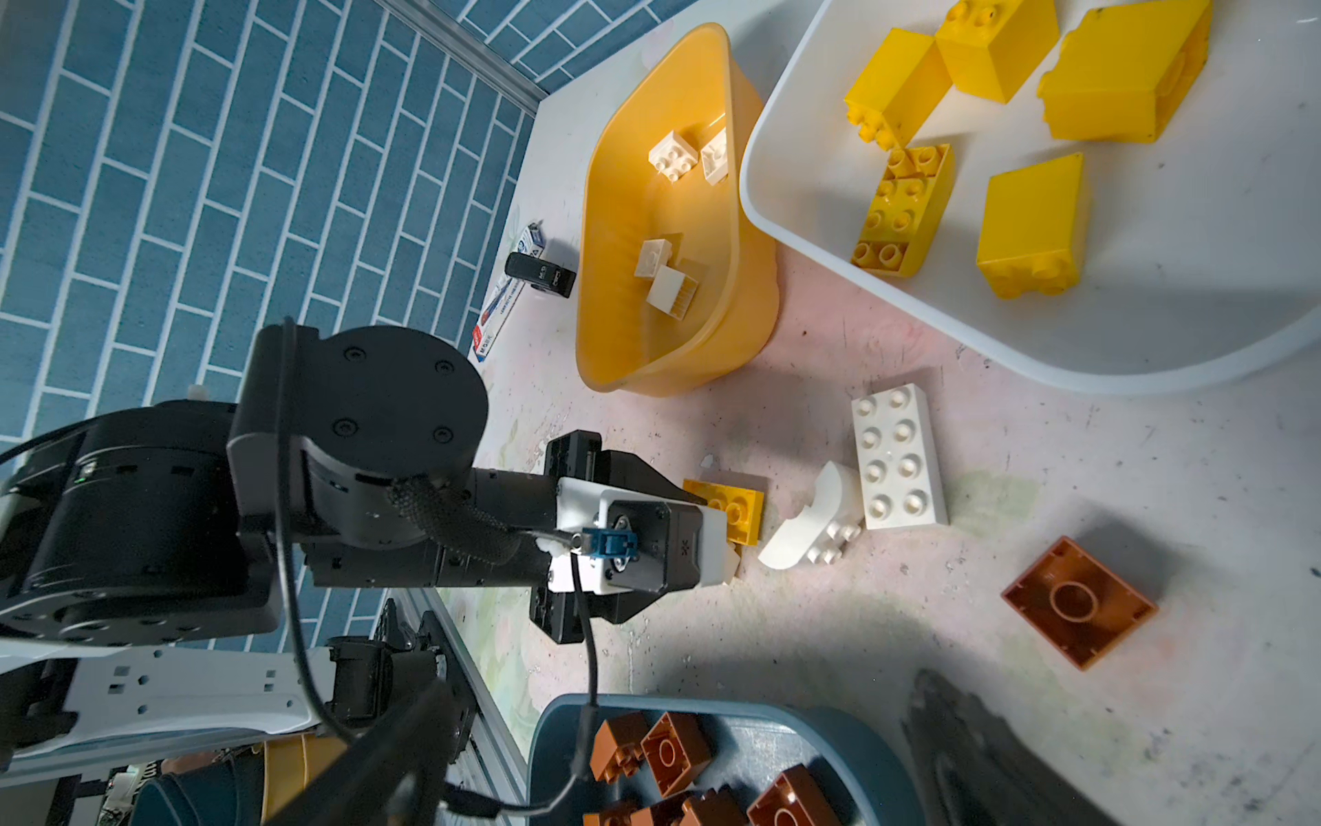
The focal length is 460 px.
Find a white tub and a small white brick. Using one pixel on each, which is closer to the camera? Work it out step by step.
White tub: pixel (1194, 302), depth ≈ 17.5 cm
Small white brick: pixel (892, 417), depth ≈ 23.0 cm
Depths: 17.5 < 23.0
Answer: white tub
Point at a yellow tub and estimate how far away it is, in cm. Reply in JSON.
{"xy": [717, 250], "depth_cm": 36.9}
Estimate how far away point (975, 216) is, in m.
0.236
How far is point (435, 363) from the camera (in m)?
0.140
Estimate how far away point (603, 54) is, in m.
0.627
